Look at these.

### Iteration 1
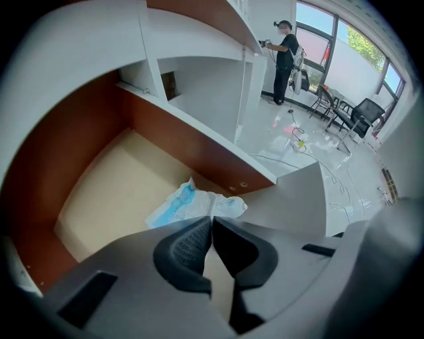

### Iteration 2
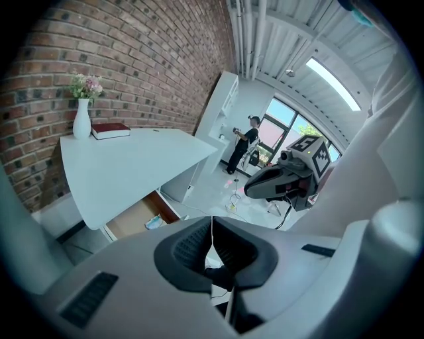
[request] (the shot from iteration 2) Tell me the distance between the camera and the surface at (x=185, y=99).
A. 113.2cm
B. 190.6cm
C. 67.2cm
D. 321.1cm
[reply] A
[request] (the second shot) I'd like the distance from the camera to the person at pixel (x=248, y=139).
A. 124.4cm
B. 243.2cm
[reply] B
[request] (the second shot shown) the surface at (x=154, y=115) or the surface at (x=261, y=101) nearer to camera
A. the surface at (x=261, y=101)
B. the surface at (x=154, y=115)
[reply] B
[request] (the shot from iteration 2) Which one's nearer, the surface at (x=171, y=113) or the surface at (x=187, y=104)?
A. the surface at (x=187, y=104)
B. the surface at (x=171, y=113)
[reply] B
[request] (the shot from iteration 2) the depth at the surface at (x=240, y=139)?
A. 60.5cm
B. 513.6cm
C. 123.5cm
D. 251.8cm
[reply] D
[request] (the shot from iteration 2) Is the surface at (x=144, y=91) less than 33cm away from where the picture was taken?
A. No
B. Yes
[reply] A
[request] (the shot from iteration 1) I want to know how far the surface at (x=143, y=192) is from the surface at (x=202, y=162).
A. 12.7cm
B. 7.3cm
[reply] A
